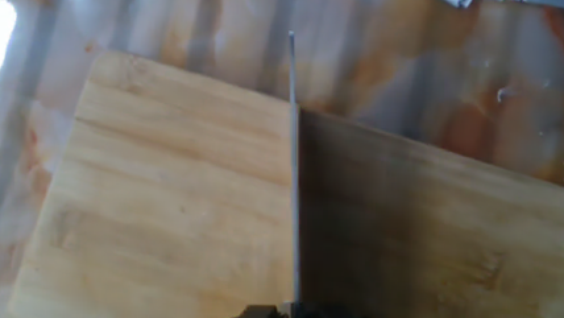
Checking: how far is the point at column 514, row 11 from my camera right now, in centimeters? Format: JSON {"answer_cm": 31.0}
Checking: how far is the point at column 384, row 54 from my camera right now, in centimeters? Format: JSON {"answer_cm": 30.9}
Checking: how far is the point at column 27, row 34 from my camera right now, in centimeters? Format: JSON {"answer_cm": 31.3}
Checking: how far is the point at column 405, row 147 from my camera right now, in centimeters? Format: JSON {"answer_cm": 29.0}
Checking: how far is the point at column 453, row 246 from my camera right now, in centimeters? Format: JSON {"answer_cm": 28.5}
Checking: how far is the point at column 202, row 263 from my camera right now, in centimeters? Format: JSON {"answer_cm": 28.5}
